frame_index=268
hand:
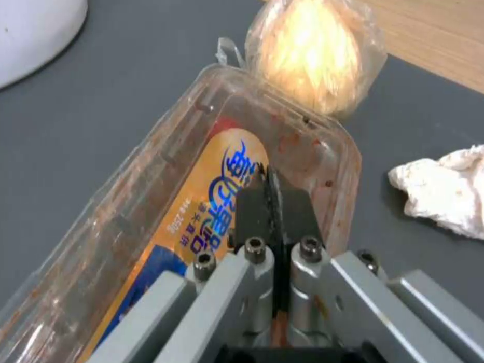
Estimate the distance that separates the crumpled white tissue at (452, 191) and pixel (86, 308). About 21cm apart.
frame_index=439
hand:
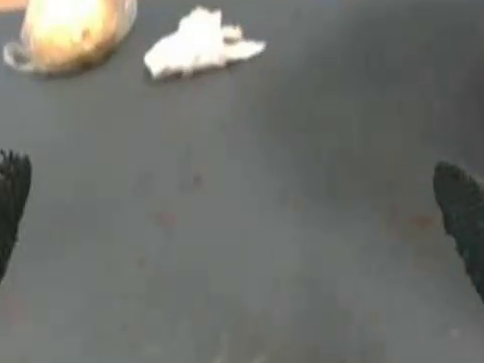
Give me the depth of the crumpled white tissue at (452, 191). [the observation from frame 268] Looks like 15cm.
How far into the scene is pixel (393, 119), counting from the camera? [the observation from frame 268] That's 19cm.
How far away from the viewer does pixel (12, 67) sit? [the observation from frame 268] Close to 19cm.
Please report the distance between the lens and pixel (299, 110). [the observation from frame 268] Roughly 17cm from the viewpoint.
